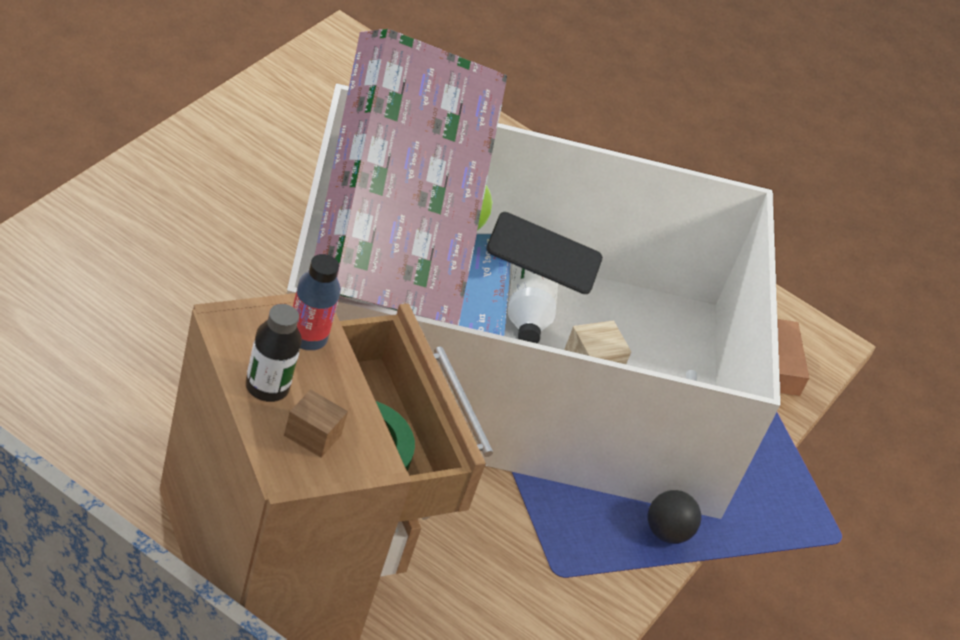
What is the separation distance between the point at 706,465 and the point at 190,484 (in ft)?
2.119

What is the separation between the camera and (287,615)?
2024mm

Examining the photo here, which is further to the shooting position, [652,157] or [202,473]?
[652,157]

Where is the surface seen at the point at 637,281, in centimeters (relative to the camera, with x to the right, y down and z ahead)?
(22.2, -5.4, 266.6)

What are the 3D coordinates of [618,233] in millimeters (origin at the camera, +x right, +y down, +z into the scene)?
(191, -119, 2608)

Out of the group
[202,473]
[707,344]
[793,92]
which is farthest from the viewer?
[793,92]

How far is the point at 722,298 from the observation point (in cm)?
265.2

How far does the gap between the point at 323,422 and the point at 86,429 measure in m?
0.483

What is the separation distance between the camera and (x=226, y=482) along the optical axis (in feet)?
6.489

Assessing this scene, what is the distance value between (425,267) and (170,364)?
368mm

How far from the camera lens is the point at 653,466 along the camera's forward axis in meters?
2.347

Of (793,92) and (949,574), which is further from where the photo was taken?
(793,92)

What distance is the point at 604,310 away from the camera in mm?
2622

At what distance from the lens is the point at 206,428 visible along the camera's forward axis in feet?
6.636

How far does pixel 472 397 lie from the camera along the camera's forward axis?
2.291 metres

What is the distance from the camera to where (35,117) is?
141.44 inches

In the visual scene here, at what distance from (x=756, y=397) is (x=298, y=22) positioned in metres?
2.013
